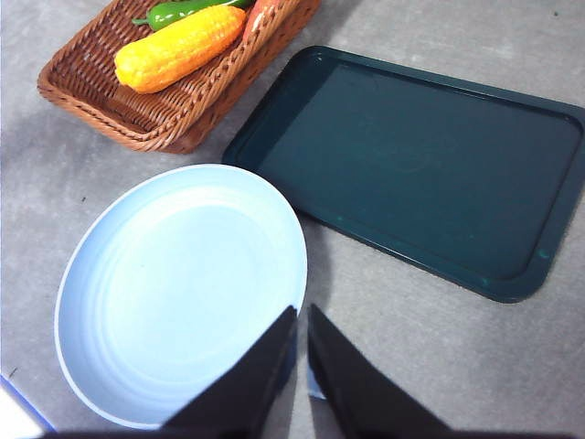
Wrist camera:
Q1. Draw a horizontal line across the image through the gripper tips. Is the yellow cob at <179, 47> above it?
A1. Yes.

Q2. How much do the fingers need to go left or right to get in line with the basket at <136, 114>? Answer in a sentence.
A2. It's 161 mm to the left.

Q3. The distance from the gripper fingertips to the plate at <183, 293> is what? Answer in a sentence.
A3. The plate at <183, 293> is 221 mm away.

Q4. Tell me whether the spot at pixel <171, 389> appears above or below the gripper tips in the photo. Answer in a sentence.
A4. In the photo, the spot at pixel <171, 389> is below the gripper tips.

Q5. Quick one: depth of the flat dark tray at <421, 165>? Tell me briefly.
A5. Looks like 317 mm.

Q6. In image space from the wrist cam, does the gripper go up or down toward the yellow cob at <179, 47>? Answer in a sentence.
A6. Move the hand up.

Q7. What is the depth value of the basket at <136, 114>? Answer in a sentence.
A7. The depth is 407 mm.

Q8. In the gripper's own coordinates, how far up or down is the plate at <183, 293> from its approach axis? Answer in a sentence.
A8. Shift 99 mm down.

